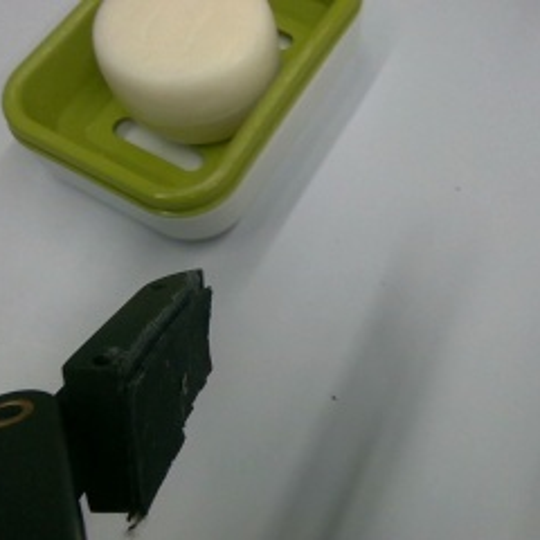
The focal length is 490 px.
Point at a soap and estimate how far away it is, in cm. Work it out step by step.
Position in the image: (185, 52)
Endpoints: (102, 72), (275, 72)
Apparent span = 275 - 102 = 173 px
Physical span: about 5.9 cm
Distance = focal length * physical span / apparent span = 490 * 5.9 / 173 = 16.7 cm
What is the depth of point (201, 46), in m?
0.17
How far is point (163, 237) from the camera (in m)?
0.19
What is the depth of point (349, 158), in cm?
20.5
